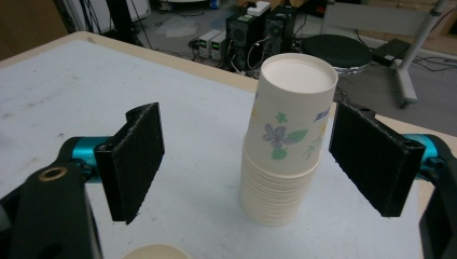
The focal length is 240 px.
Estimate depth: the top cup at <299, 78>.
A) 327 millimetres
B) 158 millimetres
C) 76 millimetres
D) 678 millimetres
B
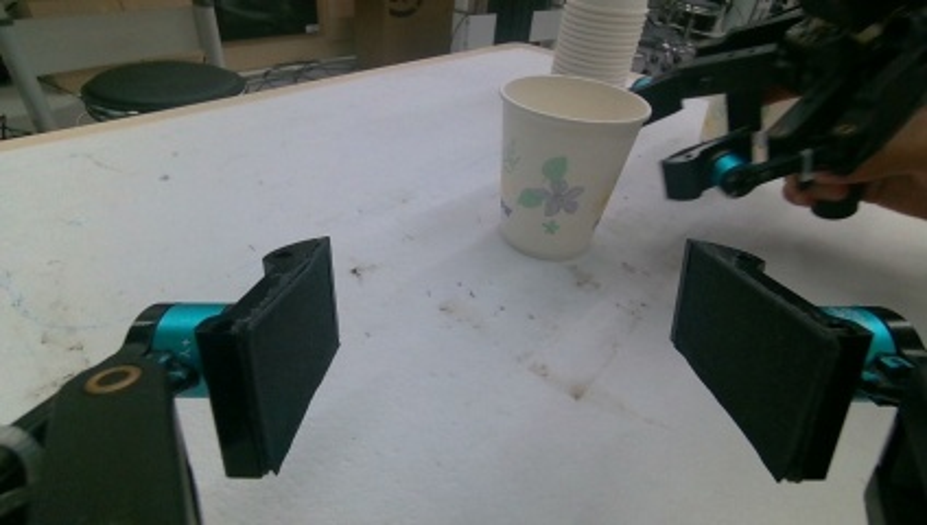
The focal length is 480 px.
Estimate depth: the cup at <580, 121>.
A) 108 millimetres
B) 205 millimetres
B
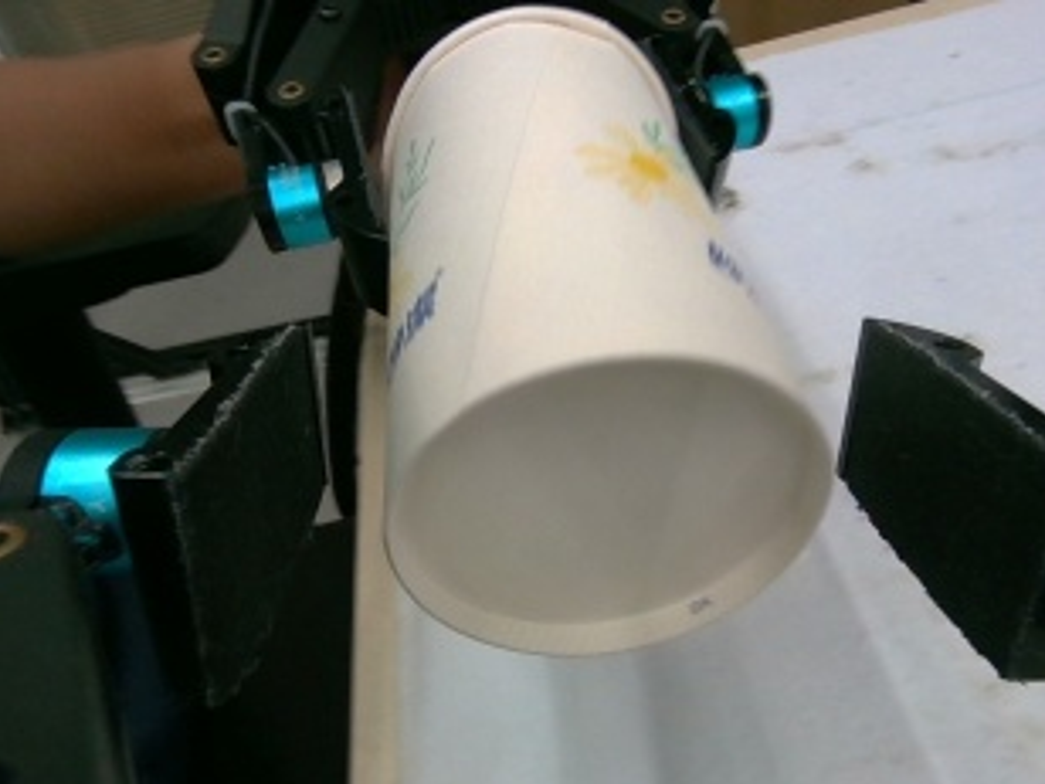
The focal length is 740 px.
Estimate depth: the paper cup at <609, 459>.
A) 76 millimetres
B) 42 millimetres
A
